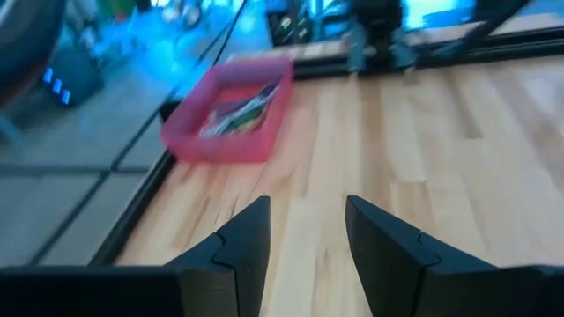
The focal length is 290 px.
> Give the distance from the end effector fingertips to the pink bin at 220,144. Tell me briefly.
The gap is 13.9 in.
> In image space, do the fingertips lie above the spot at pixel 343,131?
No.
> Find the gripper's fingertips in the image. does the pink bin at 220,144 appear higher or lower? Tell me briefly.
The pink bin at 220,144 is higher in the image.
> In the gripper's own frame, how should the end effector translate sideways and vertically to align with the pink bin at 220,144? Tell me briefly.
Go 4.3 in left and 2.8 in down.
